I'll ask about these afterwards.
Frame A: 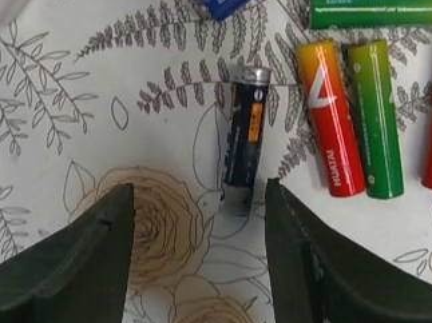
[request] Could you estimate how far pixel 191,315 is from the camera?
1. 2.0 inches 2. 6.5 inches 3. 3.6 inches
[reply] 2.
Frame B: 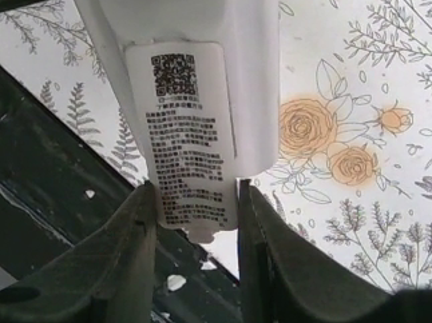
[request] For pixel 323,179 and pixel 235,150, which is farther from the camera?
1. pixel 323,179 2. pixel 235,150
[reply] 1.
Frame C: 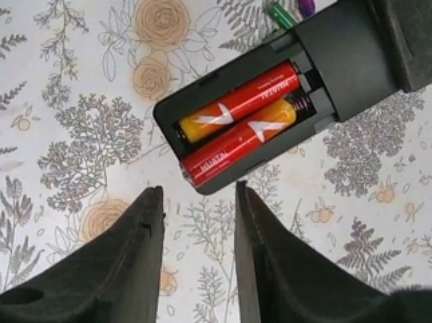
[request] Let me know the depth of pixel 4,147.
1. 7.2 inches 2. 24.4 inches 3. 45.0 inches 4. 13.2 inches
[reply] 4.
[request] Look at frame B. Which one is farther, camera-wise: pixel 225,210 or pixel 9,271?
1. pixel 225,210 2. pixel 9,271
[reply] 2.
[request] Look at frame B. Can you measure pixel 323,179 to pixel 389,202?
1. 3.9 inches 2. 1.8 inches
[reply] 2.
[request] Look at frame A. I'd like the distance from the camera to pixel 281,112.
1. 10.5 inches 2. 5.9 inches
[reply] 2.
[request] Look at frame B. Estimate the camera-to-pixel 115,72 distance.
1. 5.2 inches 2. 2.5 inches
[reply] 1.
